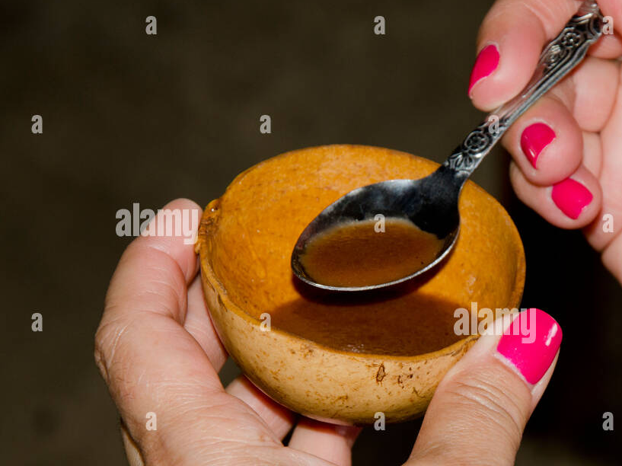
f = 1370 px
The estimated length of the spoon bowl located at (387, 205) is 43mm.
